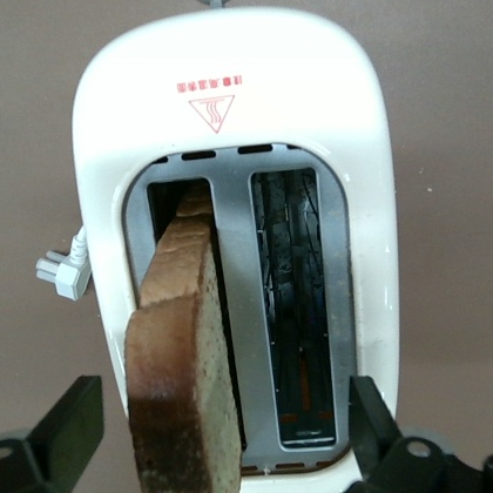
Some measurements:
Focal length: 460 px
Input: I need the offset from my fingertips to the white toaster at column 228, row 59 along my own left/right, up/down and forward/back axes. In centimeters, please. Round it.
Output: right 0 cm, then up 12 cm, then forward 1 cm
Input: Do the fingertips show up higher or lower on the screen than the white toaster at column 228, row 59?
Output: lower
